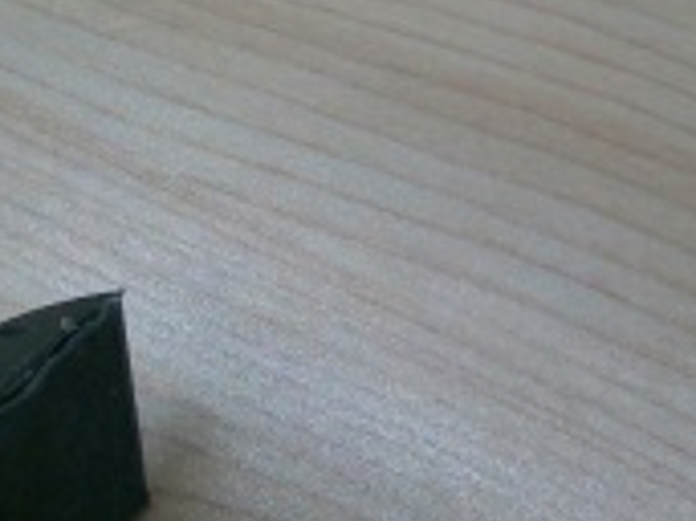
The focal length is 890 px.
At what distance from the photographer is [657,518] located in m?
0.09

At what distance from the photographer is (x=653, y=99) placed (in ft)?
0.38

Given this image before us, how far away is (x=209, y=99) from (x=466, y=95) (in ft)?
0.12

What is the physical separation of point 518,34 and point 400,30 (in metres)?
0.02

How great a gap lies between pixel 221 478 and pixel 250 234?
0.101 ft

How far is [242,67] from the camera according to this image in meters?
0.13

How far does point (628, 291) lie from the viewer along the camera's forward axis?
0.10 meters

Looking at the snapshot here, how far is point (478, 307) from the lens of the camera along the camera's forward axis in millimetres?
106

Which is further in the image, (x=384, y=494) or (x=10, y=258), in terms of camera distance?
(x=10, y=258)

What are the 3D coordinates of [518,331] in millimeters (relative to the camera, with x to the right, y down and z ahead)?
(21, 8, 104)

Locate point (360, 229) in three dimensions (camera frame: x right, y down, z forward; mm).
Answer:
(2, -4, 113)

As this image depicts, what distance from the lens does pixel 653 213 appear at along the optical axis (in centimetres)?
10.8

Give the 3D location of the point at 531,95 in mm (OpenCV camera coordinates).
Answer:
(25, -22, 118)

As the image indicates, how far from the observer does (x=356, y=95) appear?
0.12m

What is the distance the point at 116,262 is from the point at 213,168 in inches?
0.67

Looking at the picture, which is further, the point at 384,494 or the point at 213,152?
the point at 213,152

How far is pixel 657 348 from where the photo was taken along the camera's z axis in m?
0.10

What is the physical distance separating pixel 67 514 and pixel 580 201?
68 mm

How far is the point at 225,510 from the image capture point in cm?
10.0

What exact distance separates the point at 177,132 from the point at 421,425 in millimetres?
52
